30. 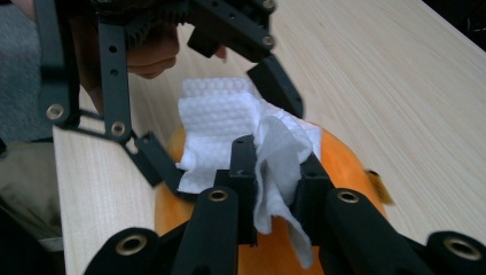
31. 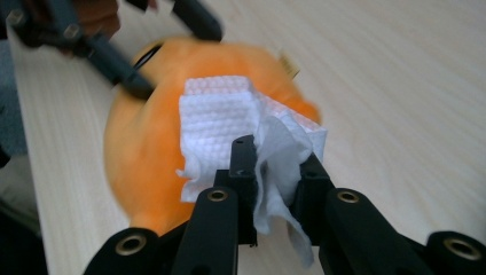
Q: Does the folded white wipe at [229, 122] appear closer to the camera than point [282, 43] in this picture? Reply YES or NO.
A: YES.
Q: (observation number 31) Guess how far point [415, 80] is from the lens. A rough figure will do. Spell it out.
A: Twenty-five centimetres.
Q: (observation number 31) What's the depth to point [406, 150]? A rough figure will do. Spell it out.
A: Twenty-one centimetres.
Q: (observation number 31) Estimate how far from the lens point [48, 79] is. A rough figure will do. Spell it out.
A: Twenty-five centimetres.
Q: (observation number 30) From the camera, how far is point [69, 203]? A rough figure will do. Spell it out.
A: Eighteen centimetres.
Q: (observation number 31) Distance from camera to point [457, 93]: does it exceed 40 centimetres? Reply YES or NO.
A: NO.
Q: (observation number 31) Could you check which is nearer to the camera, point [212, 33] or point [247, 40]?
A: Point [212, 33].
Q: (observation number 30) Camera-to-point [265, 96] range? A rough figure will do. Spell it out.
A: Fifteen centimetres.
